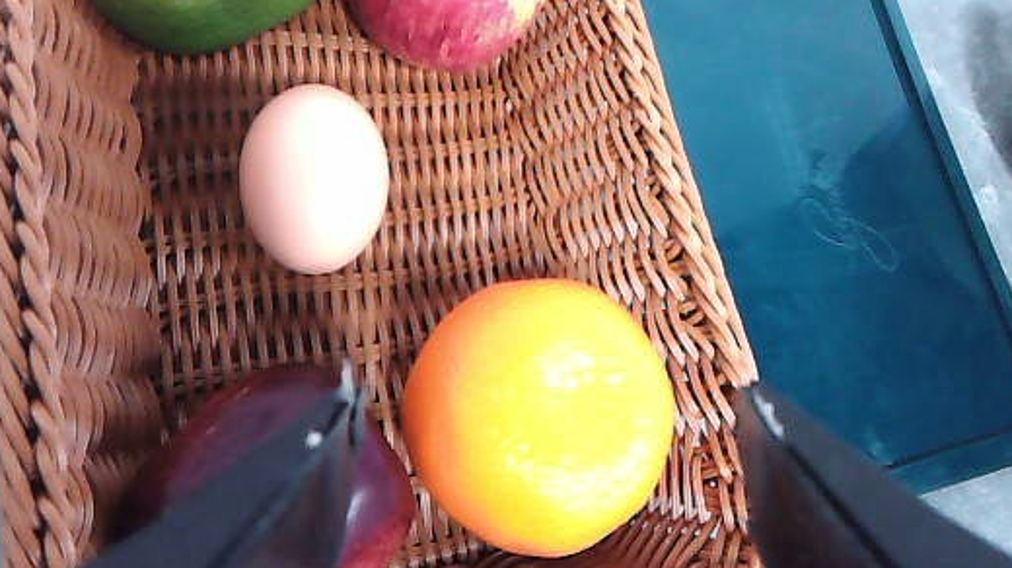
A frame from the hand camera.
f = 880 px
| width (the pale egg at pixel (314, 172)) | 43 millimetres. |
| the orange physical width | 74 millimetres. |
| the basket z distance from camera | 327 millimetres. |
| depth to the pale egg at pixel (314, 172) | 258 millimetres. |
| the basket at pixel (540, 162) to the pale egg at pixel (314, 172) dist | 95 millimetres. |
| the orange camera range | 237 millimetres. |
